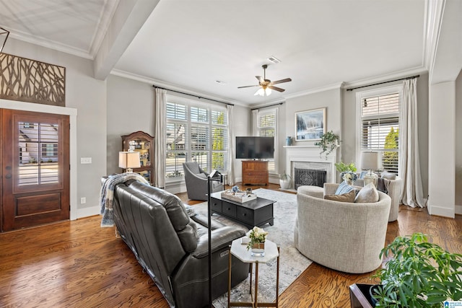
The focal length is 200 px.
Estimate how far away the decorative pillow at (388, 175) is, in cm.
377.5
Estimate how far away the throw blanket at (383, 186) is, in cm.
355.3
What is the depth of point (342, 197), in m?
2.160
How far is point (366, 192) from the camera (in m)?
2.123
